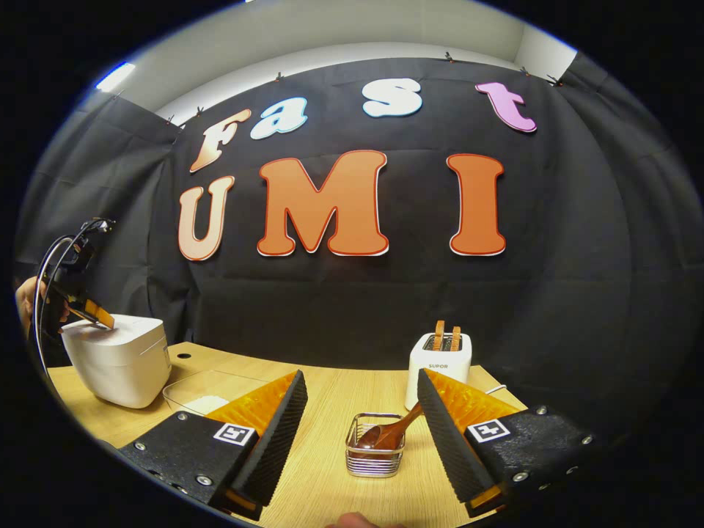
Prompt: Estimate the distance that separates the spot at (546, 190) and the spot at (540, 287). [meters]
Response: 0.328

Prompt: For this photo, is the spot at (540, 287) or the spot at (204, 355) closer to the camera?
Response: spot at (540, 287)

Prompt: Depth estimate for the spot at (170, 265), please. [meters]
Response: 0.730

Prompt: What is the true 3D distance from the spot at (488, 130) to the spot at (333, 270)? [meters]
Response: 0.674

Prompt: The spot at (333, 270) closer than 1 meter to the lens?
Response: Yes.

